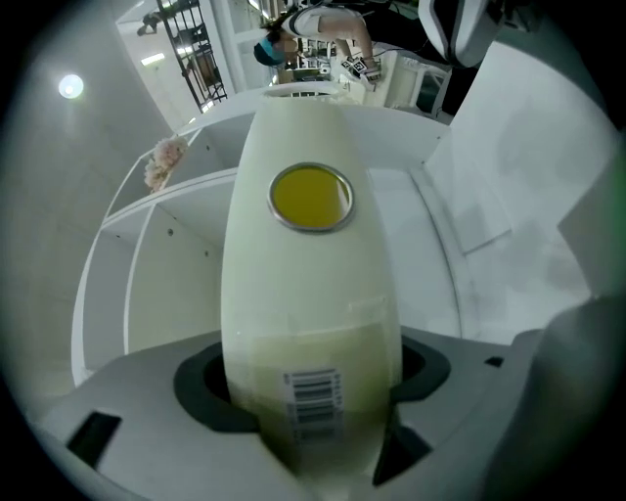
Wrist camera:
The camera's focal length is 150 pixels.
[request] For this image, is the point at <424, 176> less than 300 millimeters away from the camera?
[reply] no
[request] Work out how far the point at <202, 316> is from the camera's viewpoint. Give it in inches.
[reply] 11.7 inches from the camera.
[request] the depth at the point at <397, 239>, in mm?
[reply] Close to 435 millimeters.
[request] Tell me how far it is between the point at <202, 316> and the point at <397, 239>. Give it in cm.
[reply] The distance is about 59.5 centimeters.
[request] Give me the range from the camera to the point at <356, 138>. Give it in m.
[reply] It's roughly 0.416 meters from the lens.
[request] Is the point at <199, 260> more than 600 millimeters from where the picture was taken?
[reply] no
